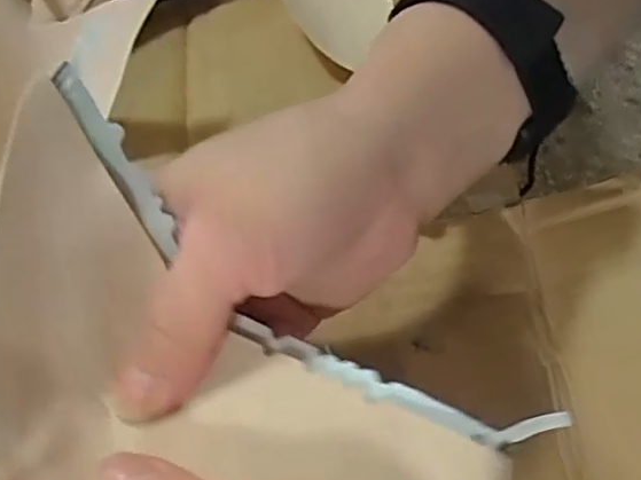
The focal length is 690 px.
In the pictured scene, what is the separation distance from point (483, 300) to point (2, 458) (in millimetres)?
181

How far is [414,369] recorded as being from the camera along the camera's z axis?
0.848 feet

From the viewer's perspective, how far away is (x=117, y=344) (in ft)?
0.607

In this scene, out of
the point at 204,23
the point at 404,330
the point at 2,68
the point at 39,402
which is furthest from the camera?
the point at 204,23

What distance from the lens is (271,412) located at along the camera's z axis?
17.6 centimetres

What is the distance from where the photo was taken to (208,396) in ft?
0.599

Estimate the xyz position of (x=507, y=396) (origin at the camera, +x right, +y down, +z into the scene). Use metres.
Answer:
(0.067, 0.057, 0.251)

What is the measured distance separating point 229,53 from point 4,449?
0.236 metres

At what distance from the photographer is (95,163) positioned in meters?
0.177

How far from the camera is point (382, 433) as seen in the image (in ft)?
0.556

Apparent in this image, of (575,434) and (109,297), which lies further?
(575,434)

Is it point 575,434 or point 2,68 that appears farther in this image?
point 2,68

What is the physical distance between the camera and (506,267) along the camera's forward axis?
0.902 feet

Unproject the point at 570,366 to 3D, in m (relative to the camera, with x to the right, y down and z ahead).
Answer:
(0.090, 0.046, 0.253)

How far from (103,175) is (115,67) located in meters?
0.138

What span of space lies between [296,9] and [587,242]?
188 mm

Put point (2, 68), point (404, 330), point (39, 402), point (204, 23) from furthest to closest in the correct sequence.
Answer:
point (204, 23)
point (2, 68)
point (404, 330)
point (39, 402)

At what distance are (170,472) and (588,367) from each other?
6.30 inches

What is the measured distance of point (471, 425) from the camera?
0.569 feet

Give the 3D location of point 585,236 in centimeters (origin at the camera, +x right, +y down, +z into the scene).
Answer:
(10.0, -0.1, 27.0)

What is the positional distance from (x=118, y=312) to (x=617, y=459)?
0.170 m

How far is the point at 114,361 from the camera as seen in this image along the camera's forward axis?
0.605 ft
